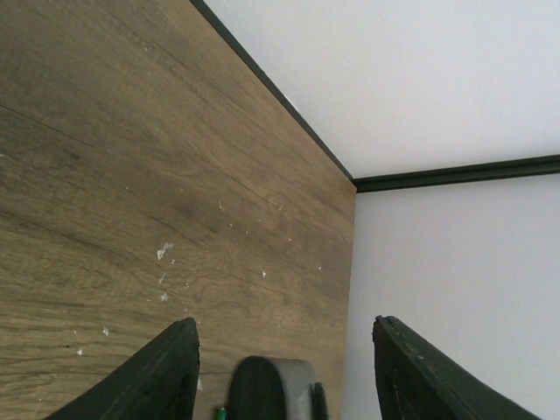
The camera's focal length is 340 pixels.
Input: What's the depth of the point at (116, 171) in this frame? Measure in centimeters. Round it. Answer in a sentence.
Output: From the lens, the point at (116, 171) is about 30 cm away.
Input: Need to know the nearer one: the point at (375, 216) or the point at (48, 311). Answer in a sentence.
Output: When the point at (375, 216) and the point at (48, 311) are compared by distance to the camera, the closer is the point at (48, 311).
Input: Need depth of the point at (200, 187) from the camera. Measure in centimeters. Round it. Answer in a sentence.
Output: The point at (200, 187) appears at a camera distance of 39 cm.
